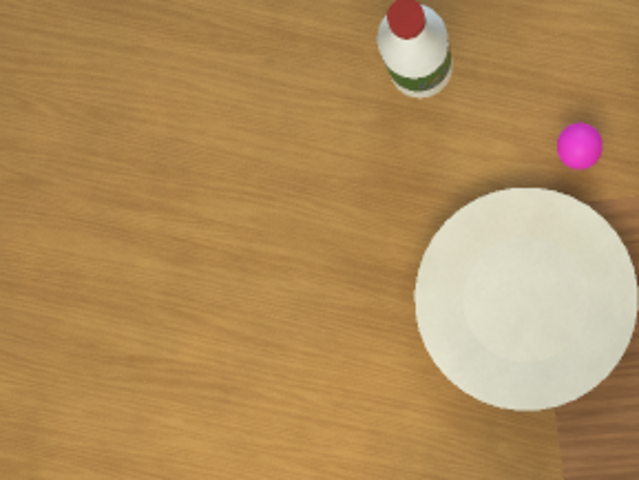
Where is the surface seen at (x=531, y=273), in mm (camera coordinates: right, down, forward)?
(198, 31, 1440)

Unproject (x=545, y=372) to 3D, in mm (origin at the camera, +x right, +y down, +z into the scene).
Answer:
(209, 123, 1428)

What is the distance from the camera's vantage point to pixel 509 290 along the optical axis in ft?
4.73

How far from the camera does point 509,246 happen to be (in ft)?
4.74

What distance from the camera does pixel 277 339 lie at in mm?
1468

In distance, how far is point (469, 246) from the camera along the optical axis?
1.44 metres

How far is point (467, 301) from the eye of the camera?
144.5cm

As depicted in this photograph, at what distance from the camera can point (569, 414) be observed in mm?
1432

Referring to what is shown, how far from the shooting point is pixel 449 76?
145.5 cm

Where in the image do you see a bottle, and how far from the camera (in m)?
(414, 49), 1.292 m

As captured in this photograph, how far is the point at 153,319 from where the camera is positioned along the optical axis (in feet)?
4.86

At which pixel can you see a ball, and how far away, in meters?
[580, 147], 1.403 meters
